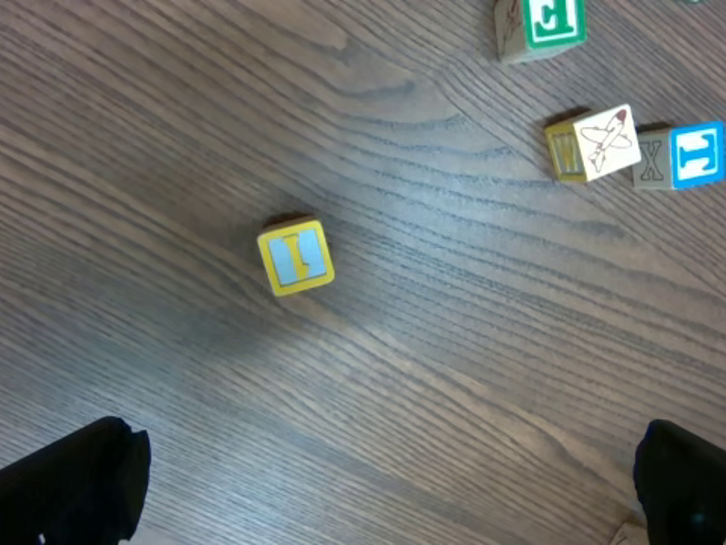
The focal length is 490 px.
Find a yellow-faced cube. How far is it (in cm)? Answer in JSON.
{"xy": [292, 244], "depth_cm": 22.4}
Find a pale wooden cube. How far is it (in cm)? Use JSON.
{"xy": [542, 24], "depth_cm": 22.2}
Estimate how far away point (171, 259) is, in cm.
24.6
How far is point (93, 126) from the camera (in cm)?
23.0
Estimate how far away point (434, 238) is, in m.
0.265
